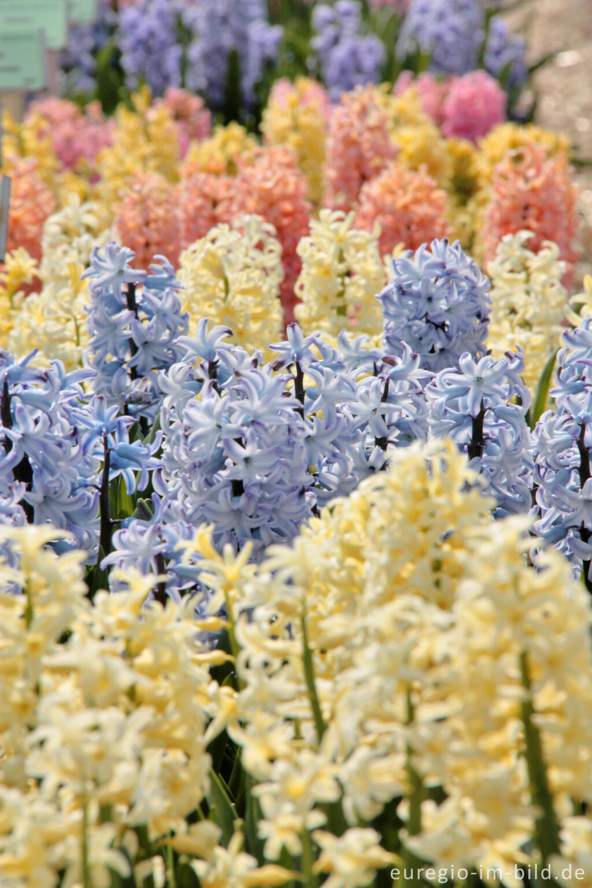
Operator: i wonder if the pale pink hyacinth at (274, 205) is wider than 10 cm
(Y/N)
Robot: N
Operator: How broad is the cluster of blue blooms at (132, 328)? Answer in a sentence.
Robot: It's about 7.0 cm across.
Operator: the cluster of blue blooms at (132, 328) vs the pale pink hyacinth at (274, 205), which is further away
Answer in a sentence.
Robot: It would be the pale pink hyacinth.
